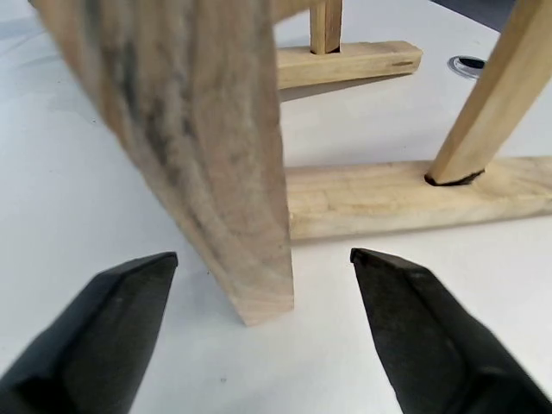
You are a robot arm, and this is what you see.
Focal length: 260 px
pixel 401,170 further than 10 inches from cam No.
Tell me the distance from the camera to the leg located at 404,195. In inches, please. 6.1 inches.
Please tell me whether pixel 376,335 or pixel 252,299 is farther from the camera. Pixel 252,299.
which is nearer, pixel 234,397 or pixel 494,347 Pixel 494,347.
Out of pixel 405,266 and pixel 437,180, which one is the farther away? Pixel 437,180.
Tell me the distance between the leg located at 404,195 and pixel 252,299. In inches, please. 4.3 inches.
